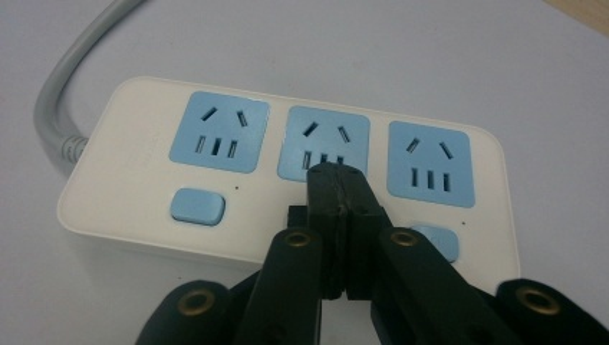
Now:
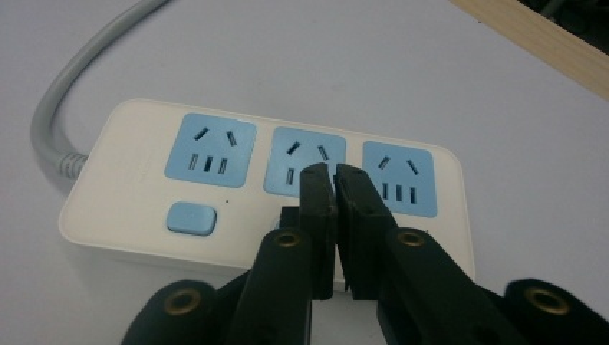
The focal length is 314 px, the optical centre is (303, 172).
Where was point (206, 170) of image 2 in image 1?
[214, 153]
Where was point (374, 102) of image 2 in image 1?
[400, 80]
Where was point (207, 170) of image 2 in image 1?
[215, 153]
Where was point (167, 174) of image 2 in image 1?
[172, 158]
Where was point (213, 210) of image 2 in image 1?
[221, 198]
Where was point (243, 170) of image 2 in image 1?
[255, 153]
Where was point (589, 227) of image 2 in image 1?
out of view
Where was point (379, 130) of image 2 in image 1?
[406, 110]
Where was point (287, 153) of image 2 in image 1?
[304, 134]
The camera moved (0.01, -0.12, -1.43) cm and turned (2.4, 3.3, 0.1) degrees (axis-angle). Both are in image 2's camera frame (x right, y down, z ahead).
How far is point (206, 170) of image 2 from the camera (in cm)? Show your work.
Same point in image 1: (214, 153)
Lens distortion: small
Corrected for the turn = (214, 153) rotated by (-2.4, -3.3, -0.1) degrees = (194, 166)
Disparity in x = 194 - 206 = -12 px
Pixels from centre = 194 - 303 = -109 px
Depth = (focal length * move right - pixels from centre * move ahead) / disparity = (314 * 0.01 - (-109) * (-1.43)) / (-12) = (3.14 - 155.87) / (-12) = -152.73 / (-12) = 12.7 cm
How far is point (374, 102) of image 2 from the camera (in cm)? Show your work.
Same point in image 1: (400, 80)
Lens distortion: small
Corrected for the turn = (400, 80) rotated by (-2.4, -3.3, -0.1) degrees = (379, 95)
Disparity in y = 95 - 102 = -7 px, too small to triangulate
Estimated depth ~ 19.8 cm
